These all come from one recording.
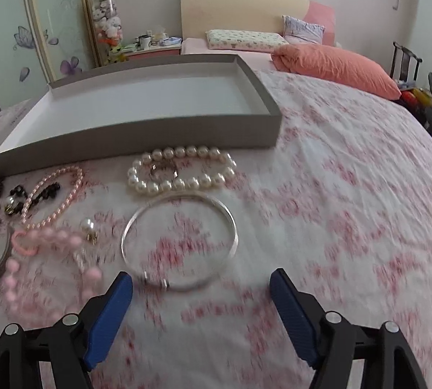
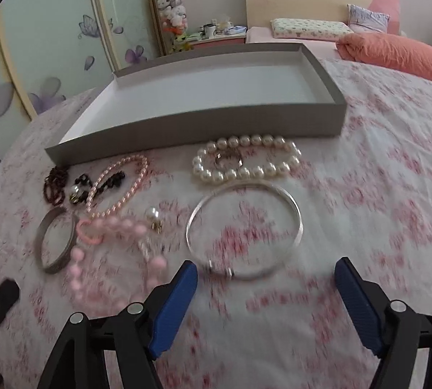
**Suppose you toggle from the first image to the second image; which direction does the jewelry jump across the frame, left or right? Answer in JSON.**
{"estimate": "right"}

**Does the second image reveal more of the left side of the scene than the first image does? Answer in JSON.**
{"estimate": "yes"}

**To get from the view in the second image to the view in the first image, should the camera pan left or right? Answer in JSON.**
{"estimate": "right"}

